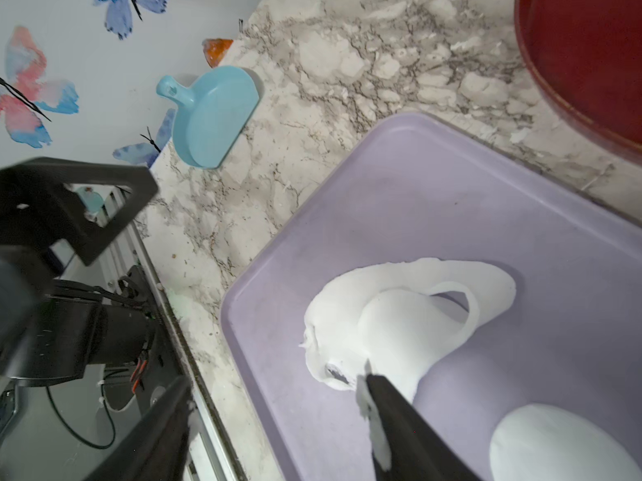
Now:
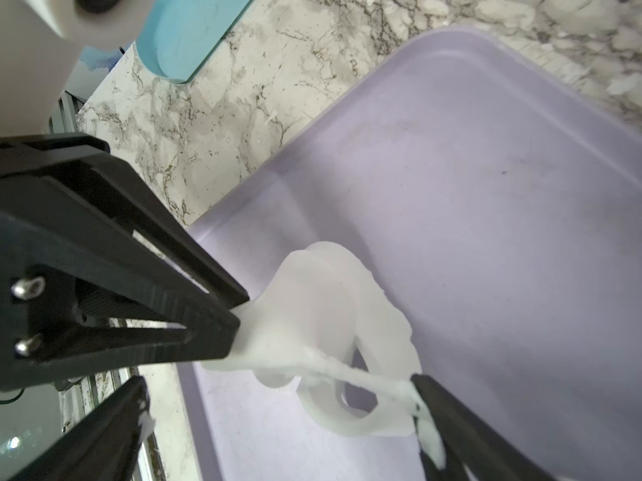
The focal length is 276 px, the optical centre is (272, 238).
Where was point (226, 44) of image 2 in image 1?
[243, 136]
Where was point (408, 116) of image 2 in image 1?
[385, 174]
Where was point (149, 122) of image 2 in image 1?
[191, 201]
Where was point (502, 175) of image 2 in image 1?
[454, 206]
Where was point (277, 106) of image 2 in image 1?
[290, 177]
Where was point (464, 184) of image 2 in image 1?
[431, 215]
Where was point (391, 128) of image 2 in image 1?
[374, 183]
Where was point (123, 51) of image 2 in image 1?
[159, 149]
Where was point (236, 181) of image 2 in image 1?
[268, 237]
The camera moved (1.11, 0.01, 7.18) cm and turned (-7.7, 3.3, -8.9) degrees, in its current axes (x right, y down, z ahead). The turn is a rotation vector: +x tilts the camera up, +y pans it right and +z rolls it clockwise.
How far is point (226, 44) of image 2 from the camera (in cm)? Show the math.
Same point in image 1: (243, 136)
Lens distortion: small, but non-square pixels can throw off triangulation
Depth by eye ≈ 28.2 cm
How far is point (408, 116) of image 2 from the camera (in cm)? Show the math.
Same point in image 1: (385, 174)
Lens distortion: small, but non-square pixels can throw off triangulation
Depth by eye ≈ 17.5 cm
